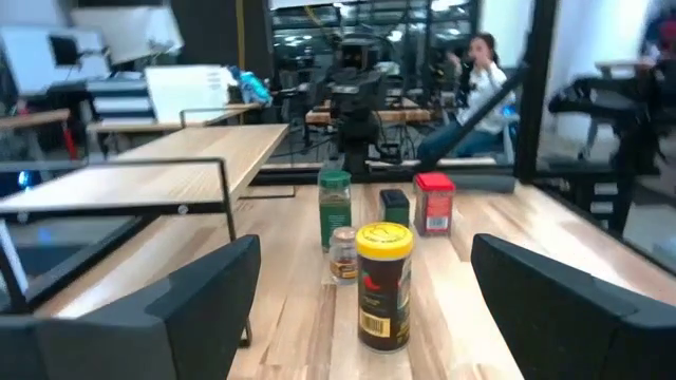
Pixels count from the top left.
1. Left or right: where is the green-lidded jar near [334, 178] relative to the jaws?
Left
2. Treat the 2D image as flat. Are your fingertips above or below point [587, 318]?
Above
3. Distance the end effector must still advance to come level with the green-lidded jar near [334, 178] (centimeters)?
About 33.3 centimeters
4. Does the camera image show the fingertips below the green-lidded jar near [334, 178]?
Yes
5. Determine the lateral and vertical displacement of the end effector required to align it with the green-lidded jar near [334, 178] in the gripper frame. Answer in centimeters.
Left: 1.9 centimeters, down: 8.1 centimeters
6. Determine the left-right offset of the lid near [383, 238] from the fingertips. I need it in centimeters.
Right: 2.6 centimeters
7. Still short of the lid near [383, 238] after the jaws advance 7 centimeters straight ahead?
Yes
